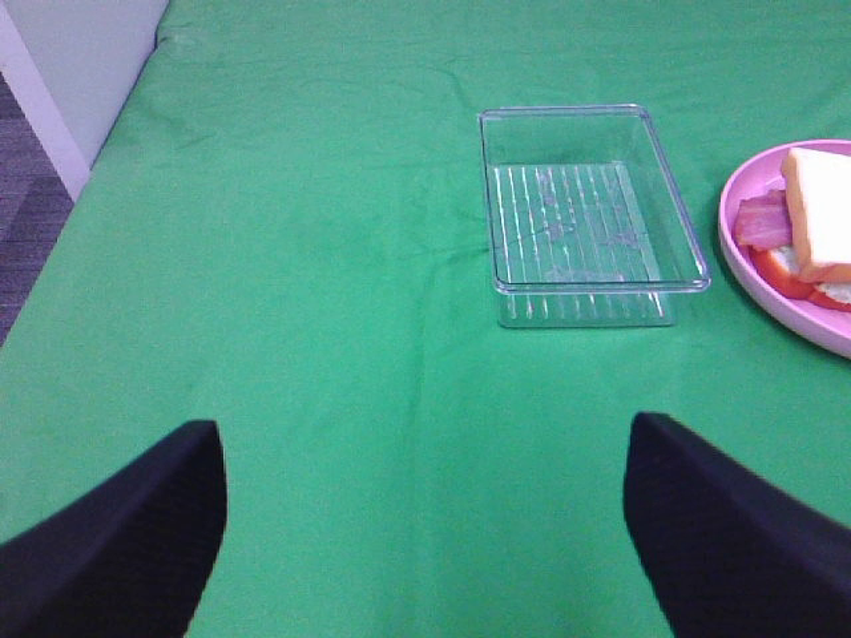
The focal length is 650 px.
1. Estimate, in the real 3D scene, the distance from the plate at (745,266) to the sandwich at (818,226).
About 2.0in
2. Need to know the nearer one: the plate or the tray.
The plate
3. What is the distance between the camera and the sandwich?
About 16.8in
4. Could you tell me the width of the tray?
About 5.5in
